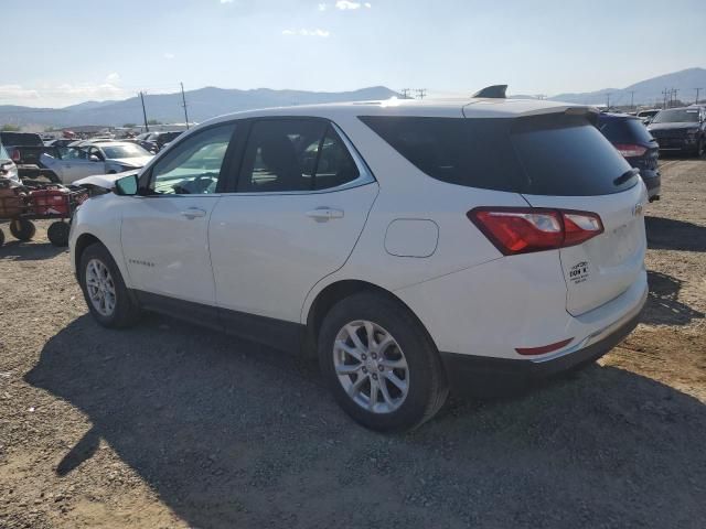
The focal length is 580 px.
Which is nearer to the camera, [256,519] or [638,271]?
[256,519]

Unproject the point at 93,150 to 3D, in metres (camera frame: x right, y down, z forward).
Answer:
(-7.27, -3.20, 16.19)

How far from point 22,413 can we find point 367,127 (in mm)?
2903

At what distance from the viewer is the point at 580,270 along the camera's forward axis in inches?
108

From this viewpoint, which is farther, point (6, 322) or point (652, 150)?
point (652, 150)

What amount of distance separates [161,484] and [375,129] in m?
2.22

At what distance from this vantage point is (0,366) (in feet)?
14.9

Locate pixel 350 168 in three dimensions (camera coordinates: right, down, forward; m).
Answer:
(-0.02, -0.55, 3.29)

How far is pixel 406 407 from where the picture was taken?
3111mm

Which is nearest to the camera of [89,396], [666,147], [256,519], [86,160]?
[256,519]

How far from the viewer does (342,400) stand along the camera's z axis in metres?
3.44

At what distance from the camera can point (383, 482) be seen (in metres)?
2.92

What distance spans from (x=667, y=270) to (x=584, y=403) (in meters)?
3.45

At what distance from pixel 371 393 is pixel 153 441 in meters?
1.31

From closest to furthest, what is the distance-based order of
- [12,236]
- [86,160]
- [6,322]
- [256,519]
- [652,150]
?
1. [256,519]
2. [6,322]
3. [652,150]
4. [12,236]
5. [86,160]

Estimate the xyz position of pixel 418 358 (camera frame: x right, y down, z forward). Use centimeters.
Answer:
(34, 49, 298)

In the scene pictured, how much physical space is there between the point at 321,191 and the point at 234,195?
76cm

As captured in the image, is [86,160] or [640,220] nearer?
[640,220]

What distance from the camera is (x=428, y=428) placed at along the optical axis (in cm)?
337

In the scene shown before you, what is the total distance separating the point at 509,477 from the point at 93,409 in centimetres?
265

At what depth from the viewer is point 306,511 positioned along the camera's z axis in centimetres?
273

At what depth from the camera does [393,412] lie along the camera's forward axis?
10.5 ft

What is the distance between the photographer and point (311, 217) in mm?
3330
